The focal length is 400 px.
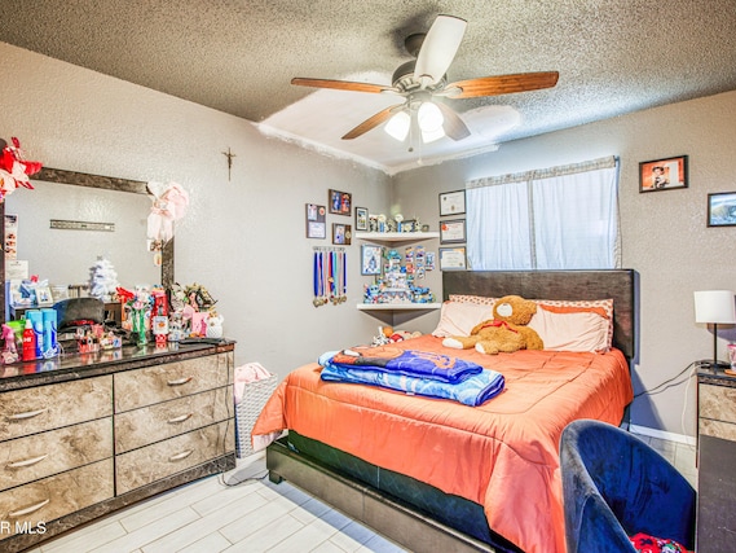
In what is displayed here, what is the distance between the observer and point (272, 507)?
2237mm

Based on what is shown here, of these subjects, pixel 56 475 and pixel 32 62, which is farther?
pixel 32 62

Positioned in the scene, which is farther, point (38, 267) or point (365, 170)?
point (365, 170)

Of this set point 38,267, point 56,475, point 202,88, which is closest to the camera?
point 56,475

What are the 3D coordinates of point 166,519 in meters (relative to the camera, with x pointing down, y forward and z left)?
(1.30, 2.12, 1.08)

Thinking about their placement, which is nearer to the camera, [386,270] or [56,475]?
[56,475]

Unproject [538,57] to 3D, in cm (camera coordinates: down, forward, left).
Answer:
(-131, 237, -103)

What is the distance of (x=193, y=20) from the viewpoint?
1979 millimetres

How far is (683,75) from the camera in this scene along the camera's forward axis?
2.58 m

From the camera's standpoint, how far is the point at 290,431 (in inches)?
95.2

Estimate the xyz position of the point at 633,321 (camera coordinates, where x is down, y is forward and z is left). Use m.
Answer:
(0.37, 3.20, -2.15)

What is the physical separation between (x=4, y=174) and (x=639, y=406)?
455cm

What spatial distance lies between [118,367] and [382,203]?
10.8 ft

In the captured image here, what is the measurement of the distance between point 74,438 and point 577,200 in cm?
393

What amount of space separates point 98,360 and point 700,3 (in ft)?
11.4

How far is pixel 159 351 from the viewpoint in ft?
7.75

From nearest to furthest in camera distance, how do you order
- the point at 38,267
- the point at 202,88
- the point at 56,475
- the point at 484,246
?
the point at 56,475, the point at 38,267, the point at 202,88, the point at 484,246

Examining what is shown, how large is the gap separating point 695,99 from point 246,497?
4.16 metres

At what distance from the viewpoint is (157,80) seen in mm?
2620

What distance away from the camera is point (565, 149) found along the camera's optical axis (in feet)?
11.7

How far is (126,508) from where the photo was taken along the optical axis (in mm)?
2226

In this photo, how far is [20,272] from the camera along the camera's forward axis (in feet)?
7.26

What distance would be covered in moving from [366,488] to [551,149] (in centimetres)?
325
